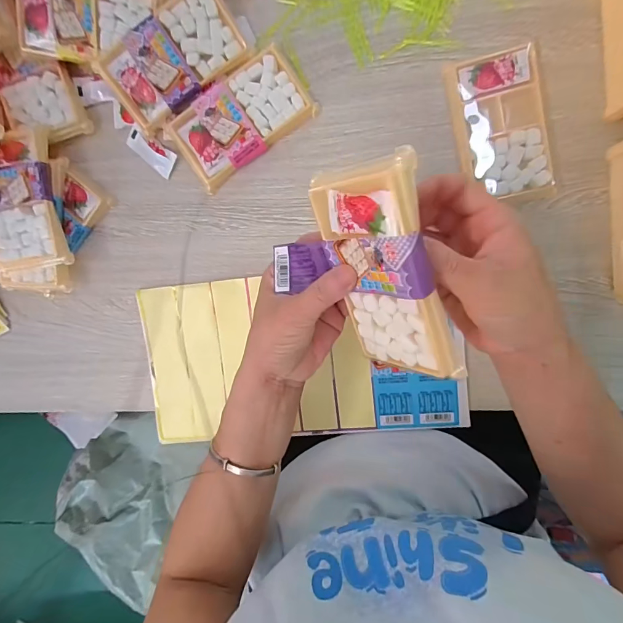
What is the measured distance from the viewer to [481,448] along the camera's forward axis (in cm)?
40.2

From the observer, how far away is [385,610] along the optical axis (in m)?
0.23

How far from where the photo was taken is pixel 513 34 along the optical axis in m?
0.34

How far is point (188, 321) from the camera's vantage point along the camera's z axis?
0.40 meters

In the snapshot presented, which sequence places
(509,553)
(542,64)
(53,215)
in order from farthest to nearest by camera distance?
(53,215)
(542,64)
(509,553)

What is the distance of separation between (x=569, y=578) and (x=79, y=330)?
48.0 cm

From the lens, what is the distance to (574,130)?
1.121ft

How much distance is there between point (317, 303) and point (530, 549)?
0.665 feet

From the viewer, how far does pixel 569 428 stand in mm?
260

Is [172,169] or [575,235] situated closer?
[575,235]

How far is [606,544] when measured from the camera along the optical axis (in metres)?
0.28

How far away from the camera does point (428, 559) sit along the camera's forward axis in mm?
220

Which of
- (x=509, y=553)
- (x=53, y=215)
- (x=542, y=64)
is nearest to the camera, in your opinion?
(x=509, y=553)

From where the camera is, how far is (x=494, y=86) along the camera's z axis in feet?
1.10

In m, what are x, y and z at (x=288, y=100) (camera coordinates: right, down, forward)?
(-0.022, -0.205, 0.361)

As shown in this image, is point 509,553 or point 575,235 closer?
point 509,553

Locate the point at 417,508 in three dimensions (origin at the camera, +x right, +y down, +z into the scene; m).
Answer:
(0.092, 0.172, 0.325)

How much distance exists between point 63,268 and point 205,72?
24.8 cm

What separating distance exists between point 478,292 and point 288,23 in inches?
13.05

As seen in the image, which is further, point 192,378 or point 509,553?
point 192,378

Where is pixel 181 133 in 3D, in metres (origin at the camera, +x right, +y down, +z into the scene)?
(-0.129, -0.177, 0.371)

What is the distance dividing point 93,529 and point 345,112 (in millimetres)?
1166

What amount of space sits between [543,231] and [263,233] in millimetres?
271
